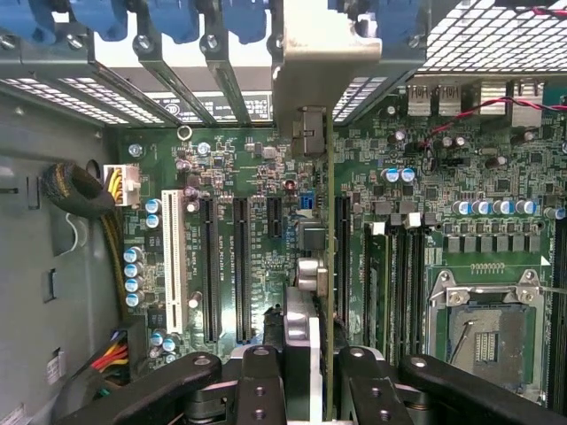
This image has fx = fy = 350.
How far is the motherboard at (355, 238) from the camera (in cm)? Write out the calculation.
Actual size ≈ 27.3 cm
Opposite edges: (124, 217), (553, 257)
Size in pixels = √((553 - 124)² + (257 - 217)²) = 431 px
Depth = focal length · actual size / size in pixels = 350 · 27.3 / 431 = 22.2 cm
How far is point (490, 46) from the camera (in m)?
0.14
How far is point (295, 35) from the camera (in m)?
0.08
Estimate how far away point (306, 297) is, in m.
0.14
